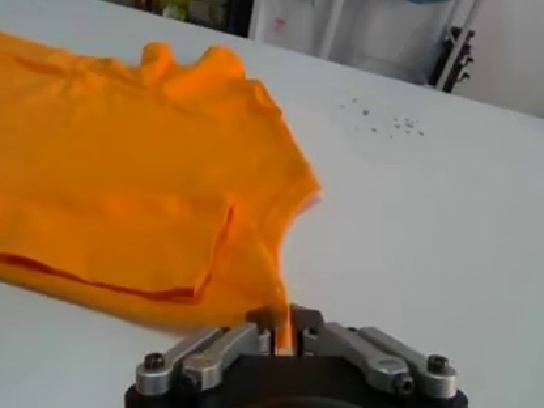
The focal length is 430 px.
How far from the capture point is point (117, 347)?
22.5cm

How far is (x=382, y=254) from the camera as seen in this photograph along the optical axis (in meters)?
0.331

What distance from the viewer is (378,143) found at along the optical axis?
1.559 feet

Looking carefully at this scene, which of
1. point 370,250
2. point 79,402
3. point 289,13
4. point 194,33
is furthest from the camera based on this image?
point 289,13

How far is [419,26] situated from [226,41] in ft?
4.687

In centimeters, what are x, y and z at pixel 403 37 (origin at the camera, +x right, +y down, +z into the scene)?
(55.0, -69.9, 182.0)

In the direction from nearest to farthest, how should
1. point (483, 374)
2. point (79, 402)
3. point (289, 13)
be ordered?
1. point (79, 402)
2. point (483, 374)
3. point (289, 13)

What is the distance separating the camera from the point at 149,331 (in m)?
0.237

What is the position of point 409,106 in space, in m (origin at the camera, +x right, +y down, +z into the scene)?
(0.183, -0.129, 0.577)

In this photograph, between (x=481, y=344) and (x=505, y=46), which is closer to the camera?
(x=481, y=344)

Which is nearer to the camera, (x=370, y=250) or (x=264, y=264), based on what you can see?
(x=264, y=264)

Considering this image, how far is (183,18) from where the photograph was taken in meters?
1.662

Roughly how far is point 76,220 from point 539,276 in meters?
0.361

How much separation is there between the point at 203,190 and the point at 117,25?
1.239ft

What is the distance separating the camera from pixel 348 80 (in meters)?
0.604

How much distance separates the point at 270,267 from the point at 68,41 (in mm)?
419

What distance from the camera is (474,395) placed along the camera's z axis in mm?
250

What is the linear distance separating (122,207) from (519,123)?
22.23 inches

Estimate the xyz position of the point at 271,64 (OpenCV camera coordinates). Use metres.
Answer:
(-0.001, -0.191, 0.593)

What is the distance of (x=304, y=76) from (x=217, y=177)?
282 mm

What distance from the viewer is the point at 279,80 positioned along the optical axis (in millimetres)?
553

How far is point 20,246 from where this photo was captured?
0.260 meters
